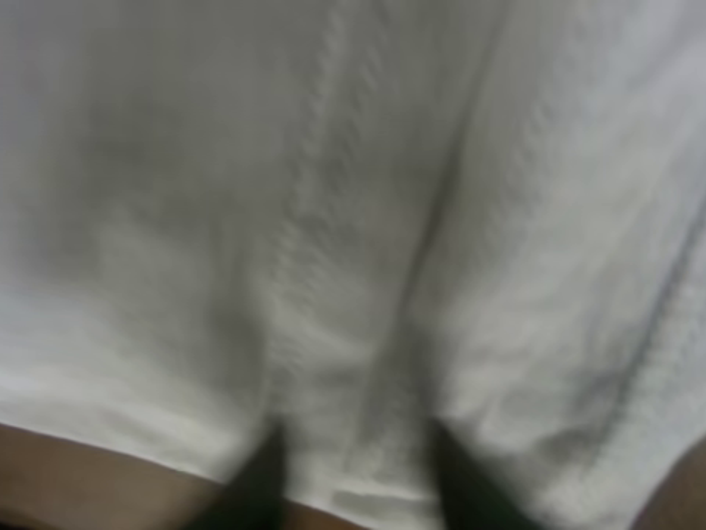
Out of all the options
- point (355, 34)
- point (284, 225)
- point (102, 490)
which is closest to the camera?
point (355, 34)

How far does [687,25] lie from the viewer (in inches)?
2.06

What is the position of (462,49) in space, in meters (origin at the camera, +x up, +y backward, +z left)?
(0.027, -0.059, -0.014)

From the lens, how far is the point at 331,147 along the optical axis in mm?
72

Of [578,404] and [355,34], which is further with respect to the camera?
[578,404]

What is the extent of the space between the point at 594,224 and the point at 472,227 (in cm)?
1.7

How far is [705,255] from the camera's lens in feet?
0.220

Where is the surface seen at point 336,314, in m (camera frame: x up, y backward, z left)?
(-0.009, -0.089, 0.003)

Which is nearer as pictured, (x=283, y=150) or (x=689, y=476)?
(x=283, y=150)

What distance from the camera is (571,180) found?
0.066 meters

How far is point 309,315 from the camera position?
0.090 m

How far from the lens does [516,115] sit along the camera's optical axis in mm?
62

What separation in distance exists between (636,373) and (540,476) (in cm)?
3.5

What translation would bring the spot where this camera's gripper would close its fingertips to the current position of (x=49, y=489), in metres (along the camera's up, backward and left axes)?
(-0.056, -0.099, 0.124)

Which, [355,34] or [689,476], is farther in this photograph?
[689,476]

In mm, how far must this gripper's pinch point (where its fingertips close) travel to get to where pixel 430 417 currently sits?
15

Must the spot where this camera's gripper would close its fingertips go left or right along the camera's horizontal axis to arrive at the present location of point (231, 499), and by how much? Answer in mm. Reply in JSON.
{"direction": "left", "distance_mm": 17}

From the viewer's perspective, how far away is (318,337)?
0.304 feet

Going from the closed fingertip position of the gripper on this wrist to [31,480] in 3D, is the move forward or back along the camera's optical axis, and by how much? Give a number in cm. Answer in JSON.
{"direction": "forward", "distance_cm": 9.8}

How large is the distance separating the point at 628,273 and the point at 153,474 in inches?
6.13

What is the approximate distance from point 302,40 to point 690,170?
2.12 inches

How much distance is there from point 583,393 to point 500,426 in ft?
0.057

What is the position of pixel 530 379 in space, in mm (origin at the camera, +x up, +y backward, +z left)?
(-21, -87, -32)

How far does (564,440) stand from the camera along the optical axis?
94 mm

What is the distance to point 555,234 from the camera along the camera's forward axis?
0.071m

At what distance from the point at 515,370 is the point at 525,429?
0.017m

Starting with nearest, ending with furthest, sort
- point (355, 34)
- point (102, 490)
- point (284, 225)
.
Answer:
point (355, 34) < point (284, 225) < point (102, 490)
